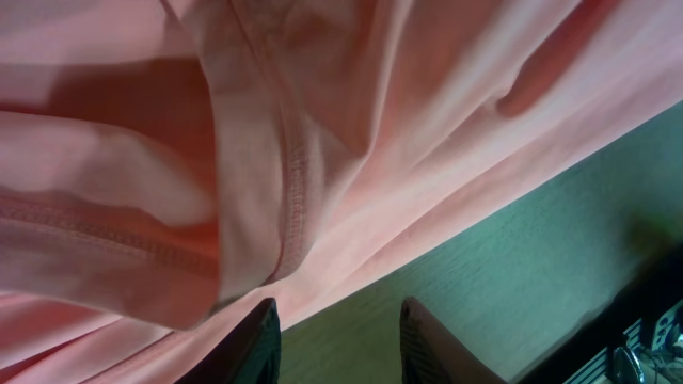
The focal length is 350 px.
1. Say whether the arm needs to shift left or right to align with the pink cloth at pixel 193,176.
Left
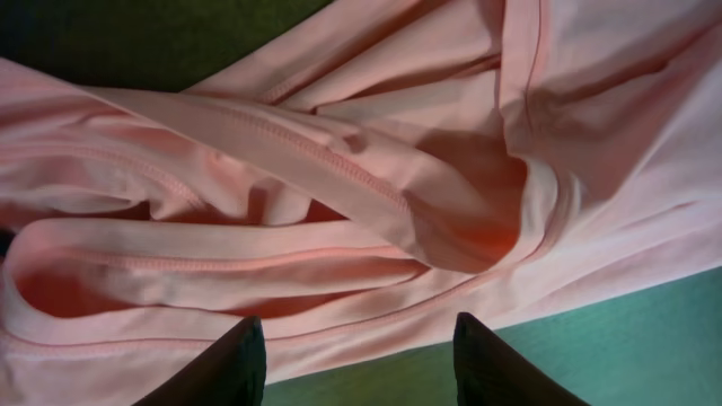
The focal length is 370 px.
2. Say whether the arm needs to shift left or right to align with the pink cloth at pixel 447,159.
Right
